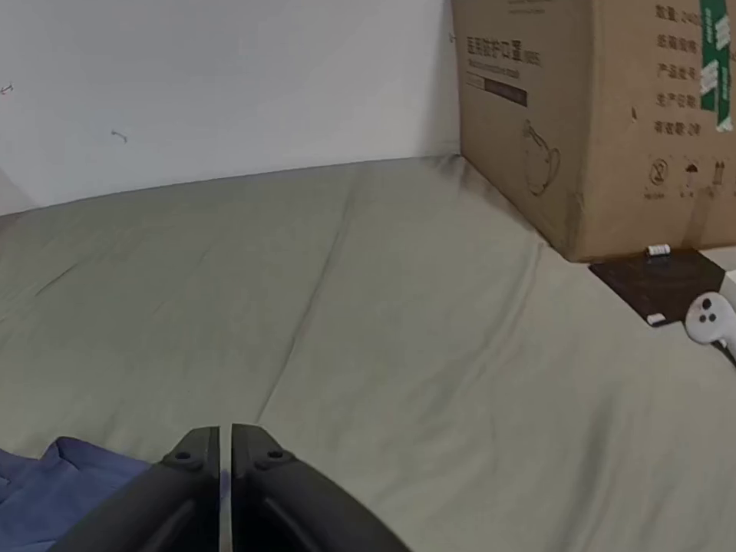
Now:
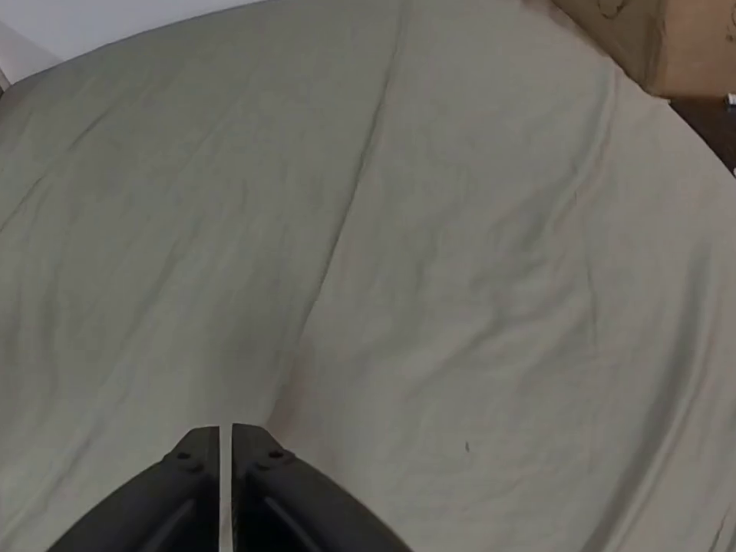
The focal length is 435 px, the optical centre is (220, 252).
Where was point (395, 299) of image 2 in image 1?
[310, 460]
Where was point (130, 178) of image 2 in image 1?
[87, 333]
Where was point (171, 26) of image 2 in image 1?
[142, 191]
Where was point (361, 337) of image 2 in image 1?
hidden
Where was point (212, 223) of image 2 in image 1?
[156, 384]
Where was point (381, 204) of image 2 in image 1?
[306, 378]
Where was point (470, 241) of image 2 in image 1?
[383, 411]
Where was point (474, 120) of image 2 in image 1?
[399, 301]
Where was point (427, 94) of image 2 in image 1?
[360, 277]
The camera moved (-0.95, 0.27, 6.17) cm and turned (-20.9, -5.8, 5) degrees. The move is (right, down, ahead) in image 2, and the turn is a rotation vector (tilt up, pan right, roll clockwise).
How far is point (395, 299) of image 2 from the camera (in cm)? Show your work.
Same point in image 1: (310, 460)
Lens distortion: too large to triangulate
Depth: about 31.9 cm
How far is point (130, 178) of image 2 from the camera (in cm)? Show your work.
Same point in image 1: (87, 333)
Lens distortion: small
Without the rotation = (87, 333) rotated by (20.9, 5.8, -5) degrees = (135, 182)
Disparity in x = 135 - 130 = 5 px, too small to triangulate
Depth: about 56.0 cm
